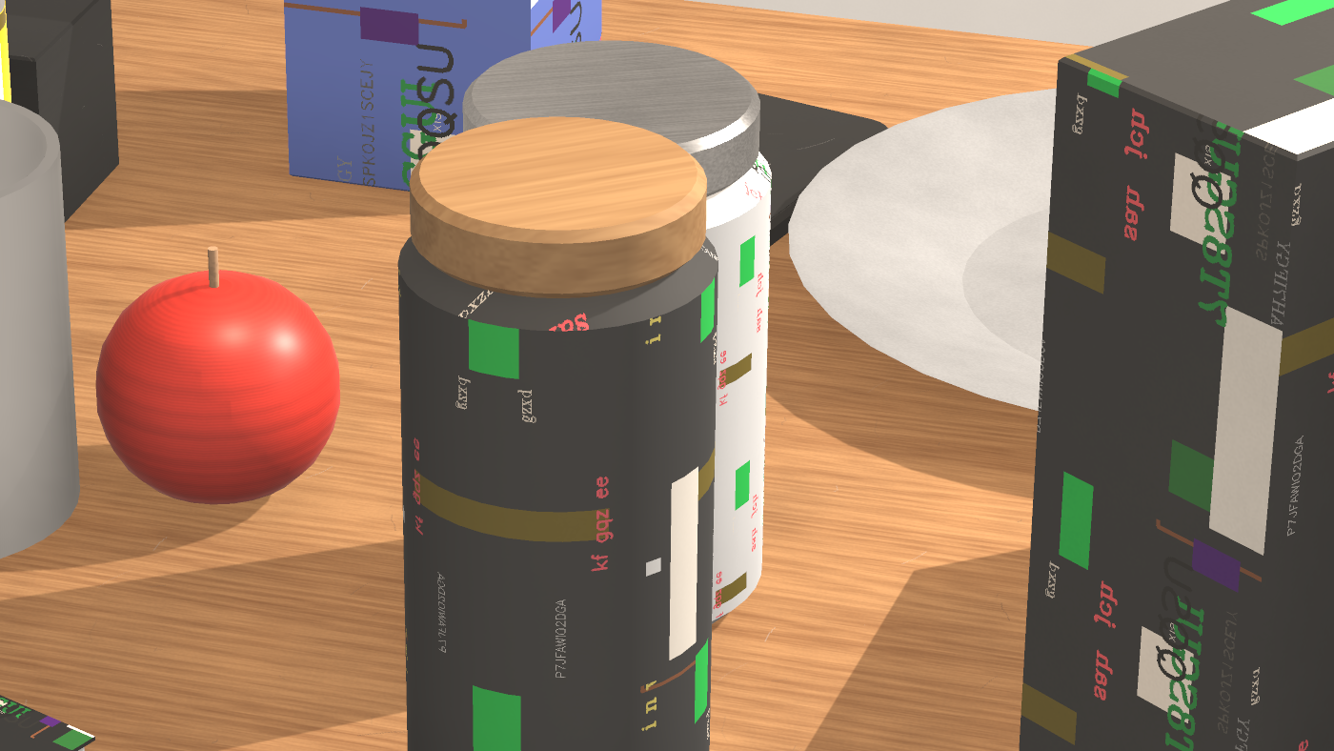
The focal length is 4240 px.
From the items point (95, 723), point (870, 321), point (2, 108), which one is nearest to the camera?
point (95, 723)

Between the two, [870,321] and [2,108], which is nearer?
[2,108]

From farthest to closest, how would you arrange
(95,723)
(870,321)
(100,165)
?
(100,165) > (870,321) > (95,723)

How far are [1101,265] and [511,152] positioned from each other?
15.1 cm

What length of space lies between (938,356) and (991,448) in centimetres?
3.0

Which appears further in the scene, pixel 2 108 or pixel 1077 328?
pixel 2 108

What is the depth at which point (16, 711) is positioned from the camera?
3.063 ft

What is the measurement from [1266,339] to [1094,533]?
2.65 inches

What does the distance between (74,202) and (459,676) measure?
14.21 inches

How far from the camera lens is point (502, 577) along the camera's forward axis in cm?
87.3

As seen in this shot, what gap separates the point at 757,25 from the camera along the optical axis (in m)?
1.344

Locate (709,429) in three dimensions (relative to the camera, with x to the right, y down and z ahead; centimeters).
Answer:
(0.9, 1.1, 88.1)

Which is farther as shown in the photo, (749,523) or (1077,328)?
(749,523)

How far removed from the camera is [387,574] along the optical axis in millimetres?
1026

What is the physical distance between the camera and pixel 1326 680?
0.794 metres

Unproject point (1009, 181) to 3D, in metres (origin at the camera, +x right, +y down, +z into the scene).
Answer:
(0.098, -0.056, 1.216)

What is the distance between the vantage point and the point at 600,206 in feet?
2.792

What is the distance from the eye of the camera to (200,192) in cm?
122.4

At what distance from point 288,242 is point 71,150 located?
6.8 cm

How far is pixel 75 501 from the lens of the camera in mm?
1054

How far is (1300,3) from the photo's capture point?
31.28 inches

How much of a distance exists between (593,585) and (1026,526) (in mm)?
207

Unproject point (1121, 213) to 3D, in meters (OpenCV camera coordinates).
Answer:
(0.082, -0.030, 0.769)
